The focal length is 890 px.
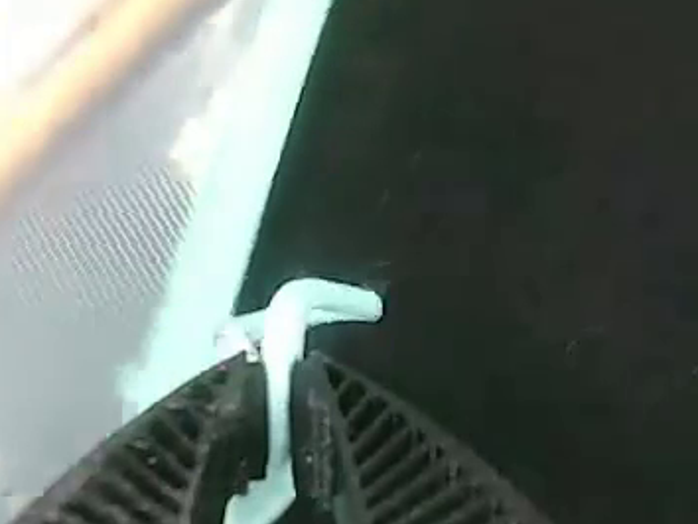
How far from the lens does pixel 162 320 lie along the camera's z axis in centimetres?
20.7

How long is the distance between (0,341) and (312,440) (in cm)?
10.5

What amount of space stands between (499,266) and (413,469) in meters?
0.119

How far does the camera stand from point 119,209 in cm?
21.0

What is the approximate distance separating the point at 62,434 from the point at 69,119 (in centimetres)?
7.3

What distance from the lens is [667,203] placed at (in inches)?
9.12

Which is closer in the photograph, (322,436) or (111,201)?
(322,436)

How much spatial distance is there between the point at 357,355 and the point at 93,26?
0.102 meters

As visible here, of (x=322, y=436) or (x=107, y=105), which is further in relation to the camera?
(x=107, y=105)

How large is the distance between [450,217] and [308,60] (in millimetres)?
53

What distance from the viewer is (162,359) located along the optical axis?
20.4 cm

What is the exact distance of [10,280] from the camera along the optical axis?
20.4cm

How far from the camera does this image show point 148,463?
0.359 feet

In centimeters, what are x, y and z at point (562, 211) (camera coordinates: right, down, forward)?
(5.4, -1.3, 22.6)

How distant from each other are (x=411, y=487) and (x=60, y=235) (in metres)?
0.130

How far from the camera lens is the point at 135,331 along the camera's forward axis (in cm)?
20.6

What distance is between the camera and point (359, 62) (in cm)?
22.5

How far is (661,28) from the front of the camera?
241mm

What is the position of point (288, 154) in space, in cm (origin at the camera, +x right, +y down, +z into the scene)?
(-1.5, -2.6, 21.8)

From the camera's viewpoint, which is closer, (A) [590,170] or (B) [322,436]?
(B) [322,436]

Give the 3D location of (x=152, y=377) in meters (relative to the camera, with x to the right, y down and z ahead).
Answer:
(-0.045, 0.026, 0.203)
